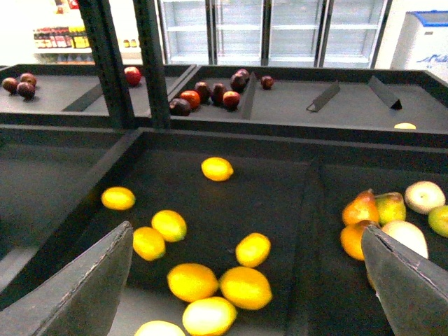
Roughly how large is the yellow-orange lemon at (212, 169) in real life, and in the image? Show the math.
Real size: about 9.1 cm
Endpoints: (201, 169), (233, 169)
Apparent size = 233 - 201 = 32 px
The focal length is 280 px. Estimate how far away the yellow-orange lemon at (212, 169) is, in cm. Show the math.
Depth = focal length * real size / apparent size = 280 * 9.1 / 32 = 79.6 cm
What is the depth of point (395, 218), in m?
0.58
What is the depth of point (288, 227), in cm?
64.4
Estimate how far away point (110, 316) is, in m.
0.08
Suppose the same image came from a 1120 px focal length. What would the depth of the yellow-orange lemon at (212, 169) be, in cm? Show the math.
Depth = focal length * real size / apparent size = 1120 * 9.1 / 32 = 318.5 cm
